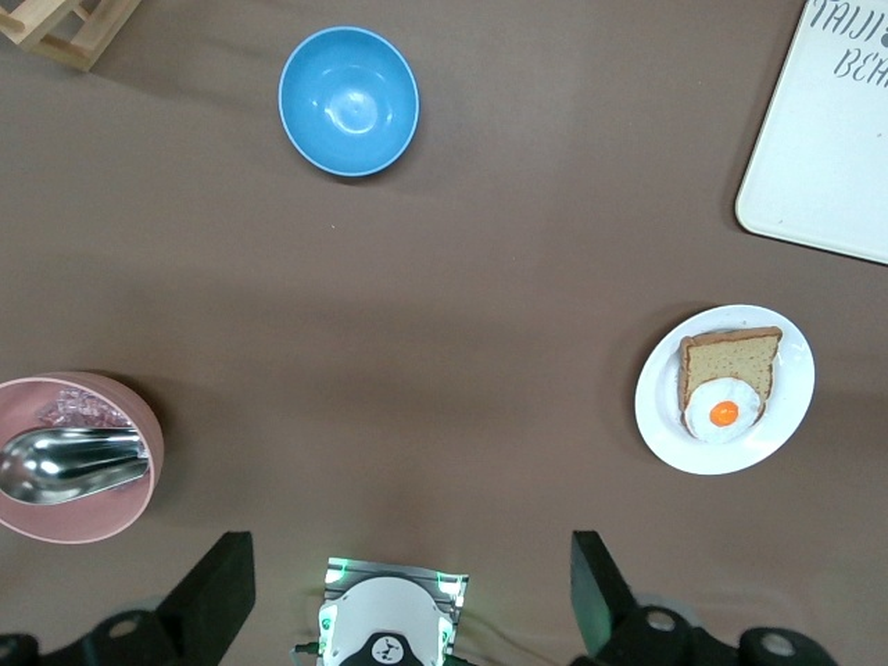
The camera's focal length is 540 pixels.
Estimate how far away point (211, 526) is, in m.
0.706
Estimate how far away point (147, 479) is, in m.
0.635
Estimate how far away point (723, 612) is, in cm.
79.1
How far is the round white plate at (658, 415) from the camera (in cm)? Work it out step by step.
Real span: about 21.9 cm
Opposite edges: (637, 389), (812, 389)
Span in the image = 812 - 637 = 175 px
Depth = focal length * real span / span in the image = 540 * 21.9 / 175 = 67.6 cm
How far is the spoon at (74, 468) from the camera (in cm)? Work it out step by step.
Real span: about 8.1 cm
Opposite edges: (74, 428), (74, 498)
Span in the image = 498 - 428 = 70 px
Depth = focal length * real span / span in the image = 540 * 8.1 / 70 = 62.5 cm
